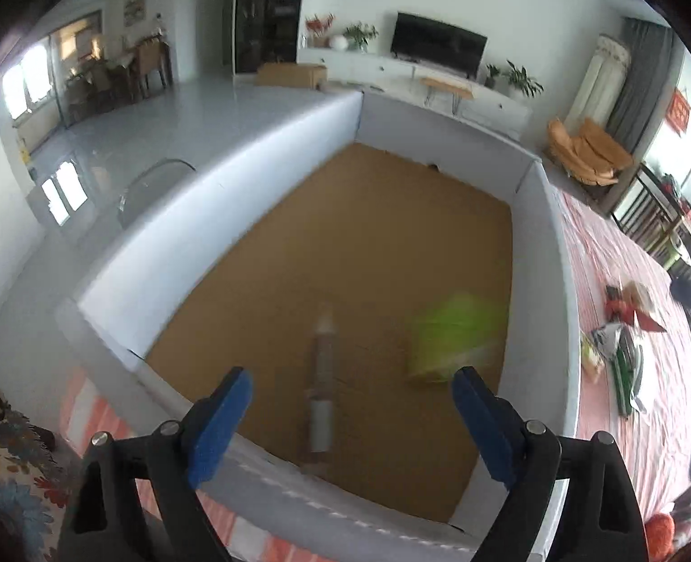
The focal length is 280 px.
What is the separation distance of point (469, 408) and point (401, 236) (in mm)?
237

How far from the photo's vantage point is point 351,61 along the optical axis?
82.75 inches

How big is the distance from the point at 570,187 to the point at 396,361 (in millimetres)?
2537

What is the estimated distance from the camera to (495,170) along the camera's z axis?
357 mm

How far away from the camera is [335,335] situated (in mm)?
226

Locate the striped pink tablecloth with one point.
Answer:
[617, 264]

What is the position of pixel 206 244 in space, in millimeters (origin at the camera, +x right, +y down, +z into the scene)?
(-127, -34, 230)

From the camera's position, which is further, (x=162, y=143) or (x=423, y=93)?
(x=423, y=93)

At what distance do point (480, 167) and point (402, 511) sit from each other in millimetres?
440

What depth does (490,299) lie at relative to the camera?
26.8 cm

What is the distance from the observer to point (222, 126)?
5.621 feet

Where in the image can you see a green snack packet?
[453, 340]

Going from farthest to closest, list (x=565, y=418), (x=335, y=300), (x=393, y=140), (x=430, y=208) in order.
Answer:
(x=393, y=140), (x=430, y=208), (x=335, y=300), (x=565, y=418)

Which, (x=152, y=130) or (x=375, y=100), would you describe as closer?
(x=375, y=100)

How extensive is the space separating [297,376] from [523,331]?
0.200m

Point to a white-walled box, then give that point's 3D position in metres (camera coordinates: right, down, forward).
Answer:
(203, 237), at (-0.126, -0.040, 0.222)

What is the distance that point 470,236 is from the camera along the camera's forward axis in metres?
0.320

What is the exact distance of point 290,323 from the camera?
22.8cm

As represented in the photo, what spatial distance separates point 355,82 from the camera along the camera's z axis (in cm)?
226.4

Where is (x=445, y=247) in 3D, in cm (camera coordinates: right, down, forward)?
(11.4, -3.9, 30.2)
